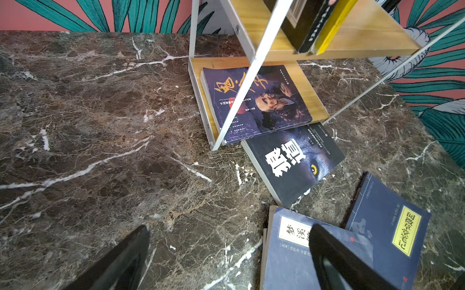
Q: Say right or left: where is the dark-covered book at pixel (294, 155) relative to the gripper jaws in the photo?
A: right
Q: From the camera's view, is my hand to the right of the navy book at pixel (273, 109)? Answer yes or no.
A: no
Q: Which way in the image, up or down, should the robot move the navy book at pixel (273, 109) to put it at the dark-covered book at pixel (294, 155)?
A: down
